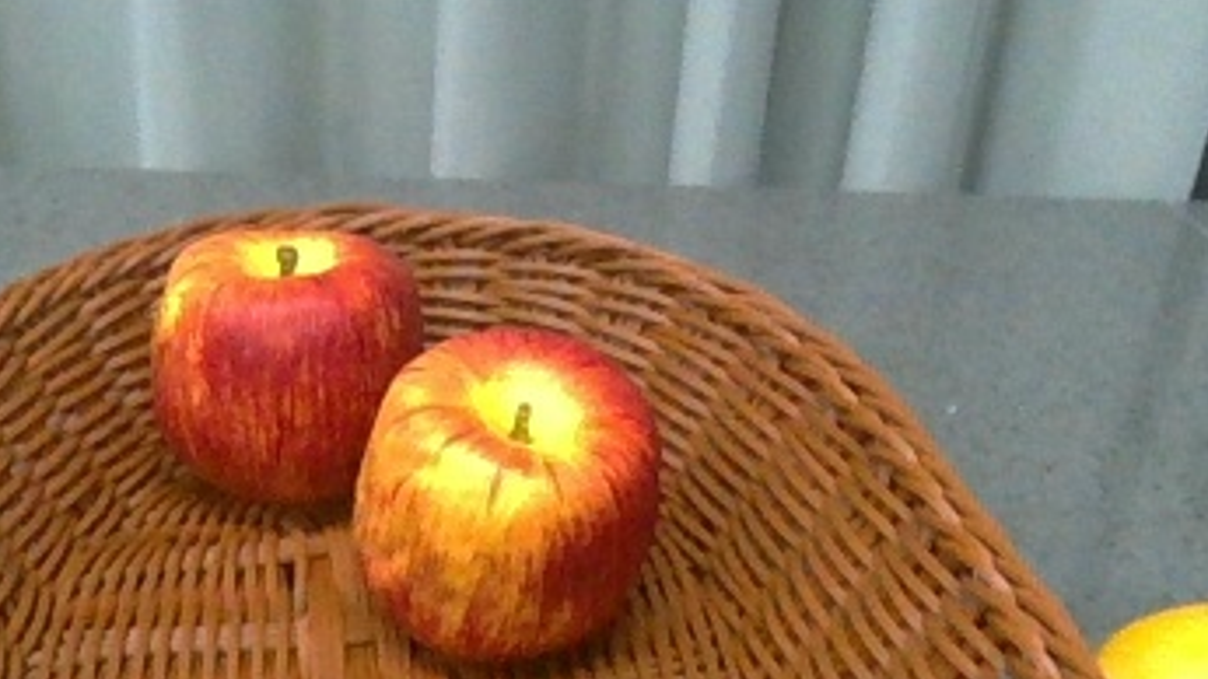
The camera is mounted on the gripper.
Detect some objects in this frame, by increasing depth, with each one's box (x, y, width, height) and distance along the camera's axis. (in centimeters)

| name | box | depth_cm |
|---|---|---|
| red apple | [354, 329, 308, 333] | 28.3 |
| red apple | [151, 231, 273, 273] | 32.6 |

